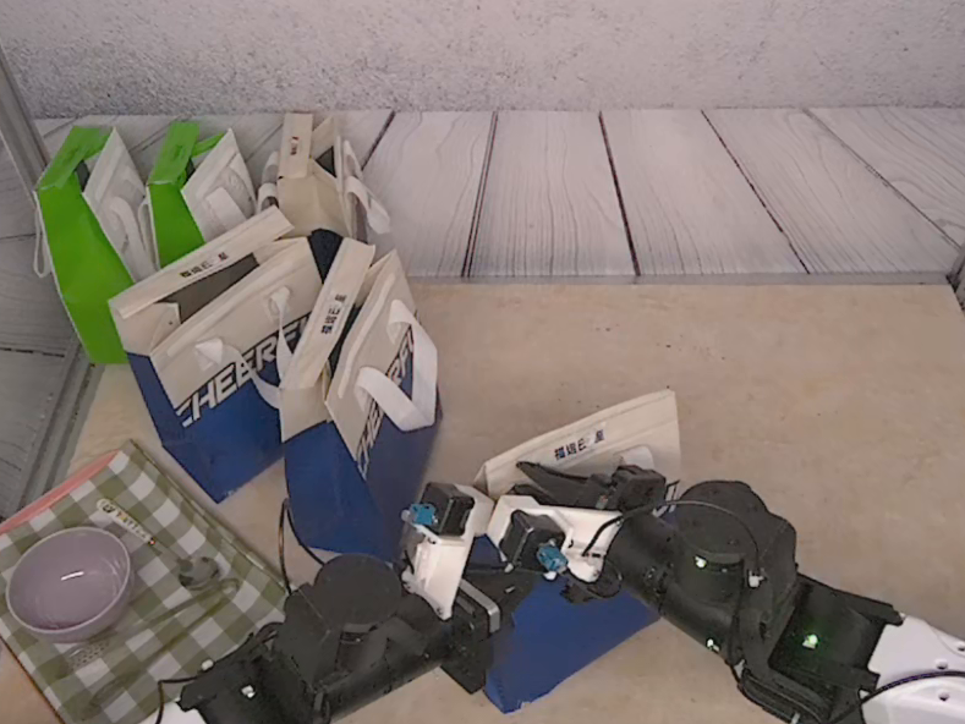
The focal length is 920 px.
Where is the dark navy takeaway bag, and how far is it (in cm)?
(316, 186), 99.7 cm
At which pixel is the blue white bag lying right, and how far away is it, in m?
(360, 402), 0.840 m
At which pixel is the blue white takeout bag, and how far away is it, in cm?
(209, 340), 87.3 cm
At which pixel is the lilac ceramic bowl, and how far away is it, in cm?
(73, 581), 92.9 cm
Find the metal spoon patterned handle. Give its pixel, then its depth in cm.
(196, 571), 95.1 cm
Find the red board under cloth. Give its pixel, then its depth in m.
(65, 488), 1.025 m
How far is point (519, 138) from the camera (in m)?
1.11
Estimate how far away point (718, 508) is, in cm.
56.4
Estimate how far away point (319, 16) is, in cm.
99.2
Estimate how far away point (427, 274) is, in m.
1.27
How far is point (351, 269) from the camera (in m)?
0.88
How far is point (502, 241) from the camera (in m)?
1.22
